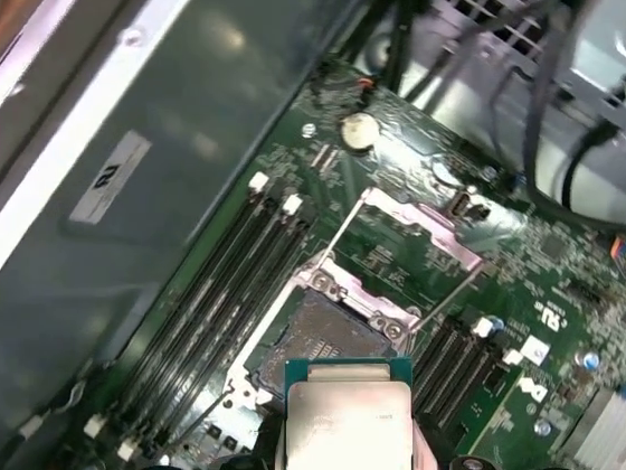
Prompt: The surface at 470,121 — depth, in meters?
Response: 0.261 meters.

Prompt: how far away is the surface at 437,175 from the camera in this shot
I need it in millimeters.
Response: Roughly 244 millimeters from the viewpoint.

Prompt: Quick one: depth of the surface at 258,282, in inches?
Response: Depth: 9.4 inches.

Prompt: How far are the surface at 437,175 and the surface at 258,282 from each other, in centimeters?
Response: About 11.4 centimeters apart.

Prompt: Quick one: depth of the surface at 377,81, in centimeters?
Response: Looks like 23.3 centimeters.

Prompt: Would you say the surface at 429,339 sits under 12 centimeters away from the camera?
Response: no

